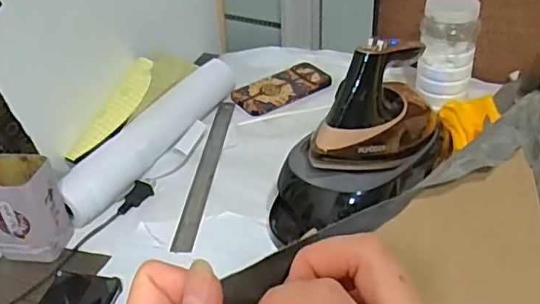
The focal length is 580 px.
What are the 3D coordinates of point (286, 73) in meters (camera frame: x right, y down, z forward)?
(0.027, -0.134, 0.982)

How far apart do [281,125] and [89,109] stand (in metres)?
0.282

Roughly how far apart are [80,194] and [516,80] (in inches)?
25.99

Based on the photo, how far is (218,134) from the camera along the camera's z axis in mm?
865

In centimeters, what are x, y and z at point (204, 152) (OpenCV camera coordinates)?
(-9.3, 0.1, 82.9)

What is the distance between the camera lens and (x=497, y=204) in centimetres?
35.6

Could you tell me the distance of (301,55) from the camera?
1.021m

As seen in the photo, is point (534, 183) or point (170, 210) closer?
point (534, 183)

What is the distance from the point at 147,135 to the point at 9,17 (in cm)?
23.2

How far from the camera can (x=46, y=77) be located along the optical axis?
0.748m

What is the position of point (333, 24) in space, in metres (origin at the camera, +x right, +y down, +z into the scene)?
(0.109, -0.219, 0.988)

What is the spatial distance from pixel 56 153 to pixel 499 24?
0.692 metres

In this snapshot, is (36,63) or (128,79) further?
(128,79)

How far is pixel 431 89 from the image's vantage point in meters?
0.833

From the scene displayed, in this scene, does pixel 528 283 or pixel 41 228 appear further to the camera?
pixel 41 228

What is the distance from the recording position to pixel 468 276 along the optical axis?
343mm

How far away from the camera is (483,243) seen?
1.153ft

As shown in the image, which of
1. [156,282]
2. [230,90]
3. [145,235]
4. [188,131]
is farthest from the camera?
[230,90]

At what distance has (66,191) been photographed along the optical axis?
2.331 ft

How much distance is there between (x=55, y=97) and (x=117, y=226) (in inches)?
7.71

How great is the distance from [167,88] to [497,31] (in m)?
0.525

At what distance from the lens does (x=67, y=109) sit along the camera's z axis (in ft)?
2.605

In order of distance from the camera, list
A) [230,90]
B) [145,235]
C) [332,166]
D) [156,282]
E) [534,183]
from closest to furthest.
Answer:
1. [156,282]
2. [534,183]
3. [332,166]
4. [145,235]
5. [230,90]
